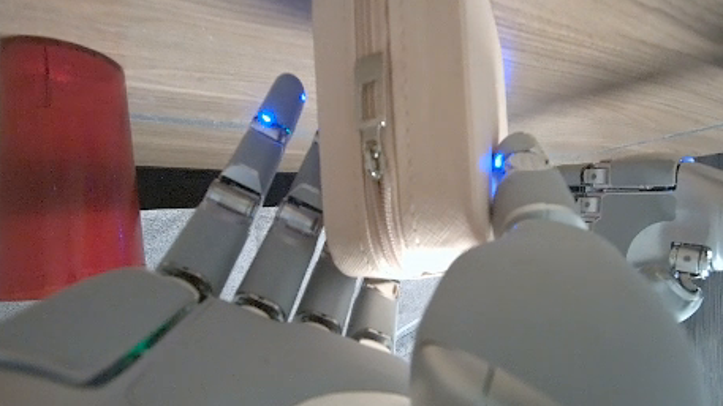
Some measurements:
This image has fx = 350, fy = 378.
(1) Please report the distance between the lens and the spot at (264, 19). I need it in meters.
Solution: approx. 0.196 metres
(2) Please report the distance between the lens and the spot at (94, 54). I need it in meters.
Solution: approx. 0.225 metres
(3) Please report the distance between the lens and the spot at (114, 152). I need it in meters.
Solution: approx. 0.227 metres
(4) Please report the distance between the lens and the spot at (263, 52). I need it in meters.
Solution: approx. 0.230 metres
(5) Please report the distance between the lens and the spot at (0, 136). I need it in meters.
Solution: approx. 0.211 metres
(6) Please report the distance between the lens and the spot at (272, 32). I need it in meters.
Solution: approx. 0.208 metres
